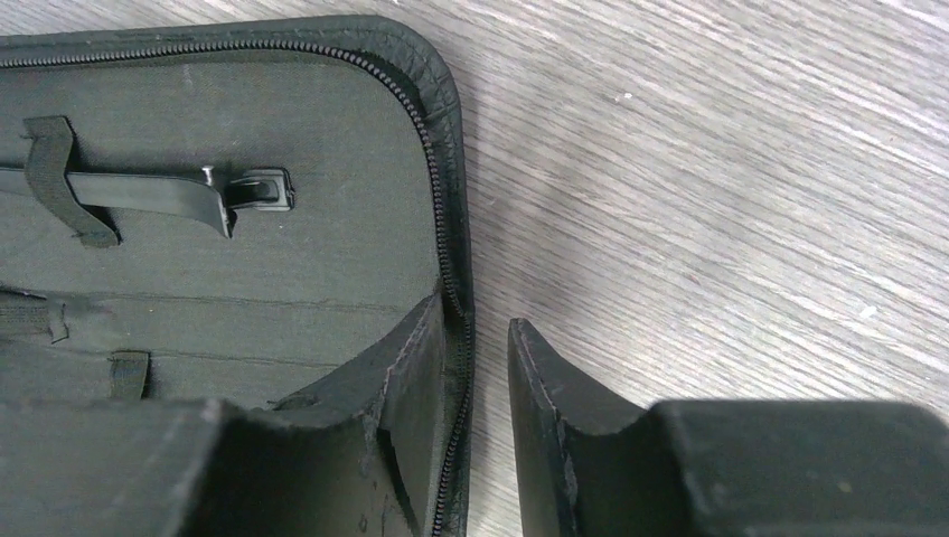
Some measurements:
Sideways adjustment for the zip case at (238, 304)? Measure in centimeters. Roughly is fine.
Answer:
About 8 centimeters to the left.
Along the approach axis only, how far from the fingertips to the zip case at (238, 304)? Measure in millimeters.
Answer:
Close to 15 millimeters.
